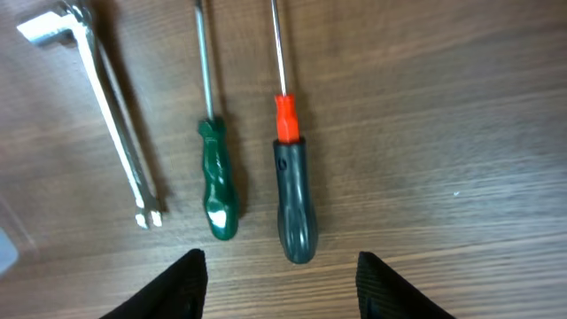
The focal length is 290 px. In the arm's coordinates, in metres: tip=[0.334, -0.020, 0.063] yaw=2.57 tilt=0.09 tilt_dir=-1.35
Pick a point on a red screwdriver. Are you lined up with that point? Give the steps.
Red screwdriver: at (296, 211)
Where the gripper would land: (288, 186)
Offset right in the picture ≈ 0.004 m
Offset up in the picture ≈ -0.014 m
Picture right, in the arm's axes = (cos(yaw), sin(yaw)) = (cos(2.57), sin(2.57)) = (-0.841, 0.541)
Picture up, in the arm's axes = (-sin(yaw), cos(yaw)) = (-0.541, -0.841)
Move = offset right × picture right + offset up × picture up = 0.004 × (-0.841, 0.541) + (-0.014) × (-0.541, -0.841) = (0.004, 0.014) m
Target = tip + move = (0.334, -0.020) + (0.004, 0.014) = (0.338, -0.006) m
Length of the move = √(0.004² + 0.014²) = 0.015 m
Lined up (within 0.02 m)? 0.015 < 0.02, so yes
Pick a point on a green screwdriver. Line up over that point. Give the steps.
Green screwdriver: at (221, 198)
Where the gripper would land: (288, 186)
Offset right in the picture ≈ -0.037 m
Offset up in the picture ≈ -0.011 m
Picture right, in the arm's axes = (cos(yaw), sin(yaw)) = (cos(2.57), sin(2.57)) = (-0.841, 0.541)
Picture up, in the arm's axes = (-sin(yaw), cos(yaw)) = (-0.541, -0.841)
Move = offset right × picture right + offset up × picture up = -0.037 × (-0.841, 0.541) + (-0.011) × (-0.541, -0.841) = (0.037, -0.011) m
Target = tip + move = (0.334, -0.020) + (0.037, -0.011) = (0.371, -0.031) m
Length of the move = √(0.037² + (-0.011)²) = 0.039 m
Already lined up (within 0.02 m)? 0.039 ≥ 0.02, so no
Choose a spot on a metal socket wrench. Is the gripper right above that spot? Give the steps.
Metal socket wrench: at (64, 25)
Where the gripper would land: (288, 186)
Offset right in the picture ≈ -0.109 m
Offset up in the picture ≈ 0.077 m
Picture right, in the arm's axes = (cos(yaw), sin(yaw)) = (cos(2.57), sin(2.57)) = (-0.841, 0.541)
Picture up, in the arm's axes = (-sin(yaw), cos(yaw)) = (-0.541, -0.841)
Move = offset right × picture right + offset up × picture up = -0.109 × (-0.841, 0.541) + 0.077 × (-0.541, -0.841) = (0.050, -0.124) m
Target = tip + move = (0.334, -0.020) + (0.050, -0.124) = (0.384, -0.144) m
Length of the move = √(0.050² + (-0.124)²) = 0.134 m
Lined up (within 0.02 m)? 0.134 ≥ 0.02, so no
